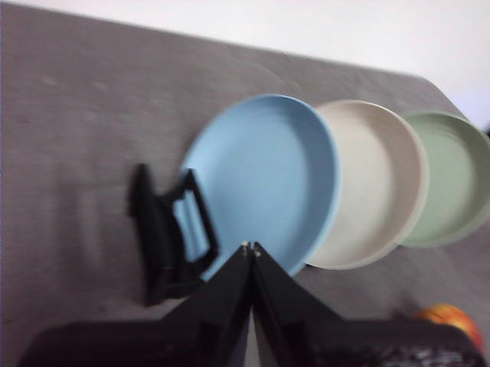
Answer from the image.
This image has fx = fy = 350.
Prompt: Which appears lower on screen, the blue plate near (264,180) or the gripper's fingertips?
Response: In the image, the gripper's fingertips appear lower than the blue plate near (264,180).

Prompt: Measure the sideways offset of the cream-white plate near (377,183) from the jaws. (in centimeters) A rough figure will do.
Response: About 14 centimeters right.

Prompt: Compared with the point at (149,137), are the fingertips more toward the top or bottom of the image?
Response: The fingertips are closer to the bottom edge than the point at (149,137).

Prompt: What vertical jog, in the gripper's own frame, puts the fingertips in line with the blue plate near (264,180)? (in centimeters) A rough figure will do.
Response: Move 5 centimeters down.

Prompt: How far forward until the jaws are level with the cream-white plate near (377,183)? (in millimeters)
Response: I'd say 260 millimeters.

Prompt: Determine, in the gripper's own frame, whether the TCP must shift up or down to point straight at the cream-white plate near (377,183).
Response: It's down in the gripper's frame.

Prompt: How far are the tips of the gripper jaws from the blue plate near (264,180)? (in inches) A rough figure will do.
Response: It's 9 inches.

